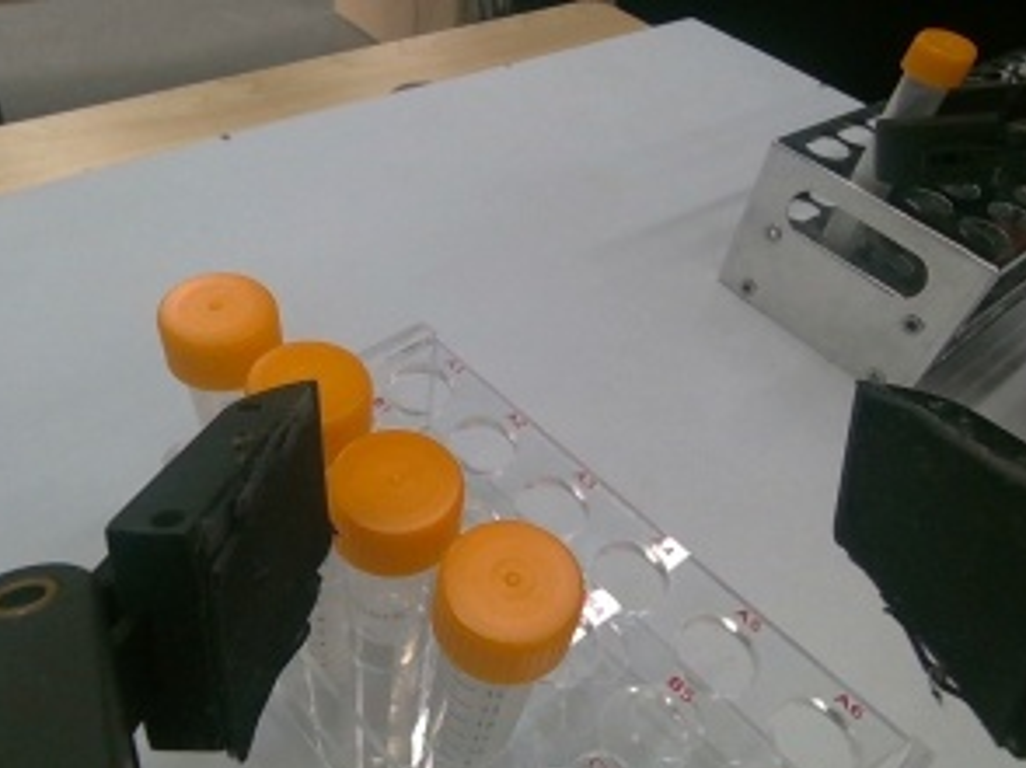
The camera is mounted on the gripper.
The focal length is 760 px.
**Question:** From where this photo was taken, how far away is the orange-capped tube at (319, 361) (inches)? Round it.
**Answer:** The depth is 5 in.

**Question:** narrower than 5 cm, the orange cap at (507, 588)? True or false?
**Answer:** True

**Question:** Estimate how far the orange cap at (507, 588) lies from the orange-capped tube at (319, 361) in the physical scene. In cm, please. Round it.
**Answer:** It's about 5 cm.

